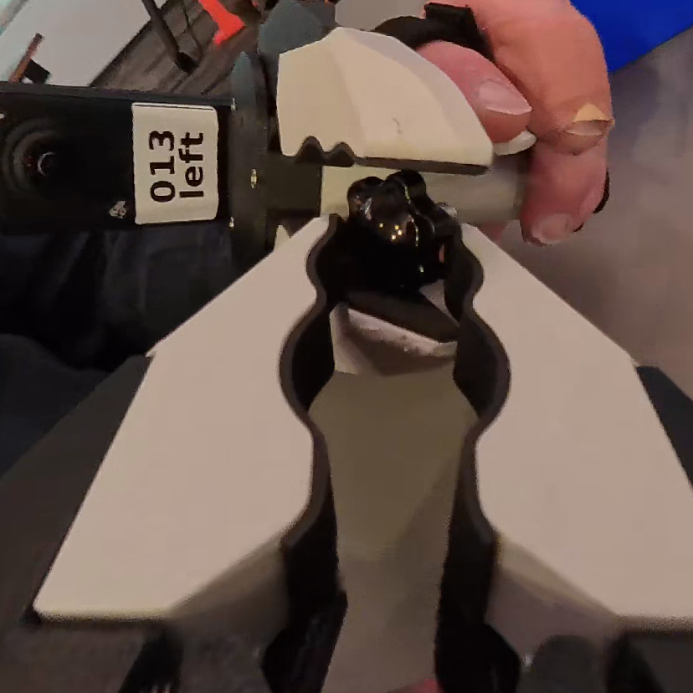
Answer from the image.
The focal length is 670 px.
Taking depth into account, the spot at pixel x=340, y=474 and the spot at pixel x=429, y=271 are 196 millimetres apart.
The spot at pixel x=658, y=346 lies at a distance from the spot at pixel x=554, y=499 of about 173 millimetres.
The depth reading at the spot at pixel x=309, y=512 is 75 millimetres.
